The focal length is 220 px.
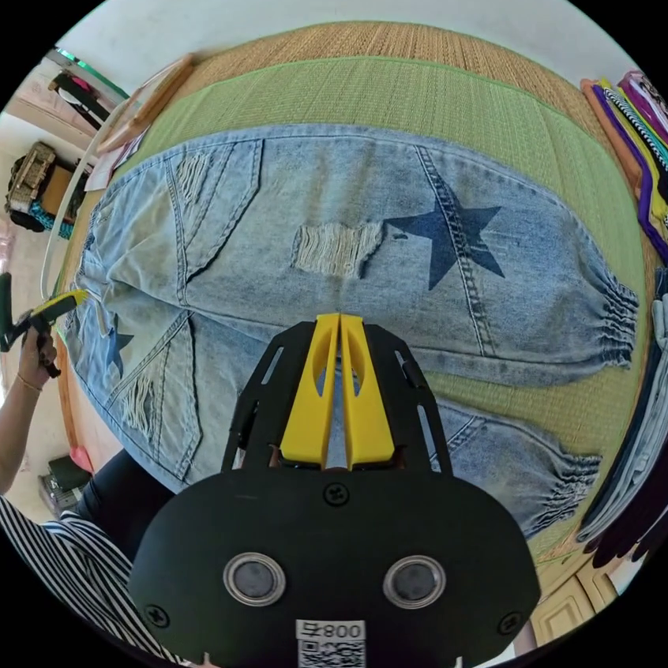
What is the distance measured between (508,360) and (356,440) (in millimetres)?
145

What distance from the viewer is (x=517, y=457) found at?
12.7 centimetres

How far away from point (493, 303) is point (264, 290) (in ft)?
0.587

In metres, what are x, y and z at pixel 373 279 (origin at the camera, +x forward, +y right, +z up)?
(0.157, 0.028, 0.039)

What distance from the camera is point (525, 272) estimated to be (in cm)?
13.1

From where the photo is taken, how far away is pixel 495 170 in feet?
0.431

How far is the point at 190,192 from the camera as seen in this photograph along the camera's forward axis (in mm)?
201

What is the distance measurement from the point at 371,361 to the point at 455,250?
119 millimetres

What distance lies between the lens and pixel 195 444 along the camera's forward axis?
18.7cm

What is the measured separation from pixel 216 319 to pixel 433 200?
21.3 centimetres

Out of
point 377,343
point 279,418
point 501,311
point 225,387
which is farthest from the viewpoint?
point 225,387

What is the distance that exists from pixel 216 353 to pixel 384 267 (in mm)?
162

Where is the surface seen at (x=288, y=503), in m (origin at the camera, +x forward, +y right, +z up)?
(0.044, -0.011, -0.041)

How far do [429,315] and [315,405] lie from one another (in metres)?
0.113

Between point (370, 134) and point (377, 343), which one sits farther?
point (370, 134)

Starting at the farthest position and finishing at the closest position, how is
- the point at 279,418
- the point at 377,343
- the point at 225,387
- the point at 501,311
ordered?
the point at 225,387, the point at 501,311, the point at 377,343, the point at 279,418

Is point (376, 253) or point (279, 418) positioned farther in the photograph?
point (376, 253)

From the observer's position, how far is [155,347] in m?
0.203

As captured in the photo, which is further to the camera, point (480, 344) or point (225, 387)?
point (225, 387)

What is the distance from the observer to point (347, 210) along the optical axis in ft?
0.531

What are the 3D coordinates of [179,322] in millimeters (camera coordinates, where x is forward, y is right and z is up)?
(196, -159, 10)

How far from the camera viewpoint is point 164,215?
211mm

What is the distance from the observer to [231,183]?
187 millimetres
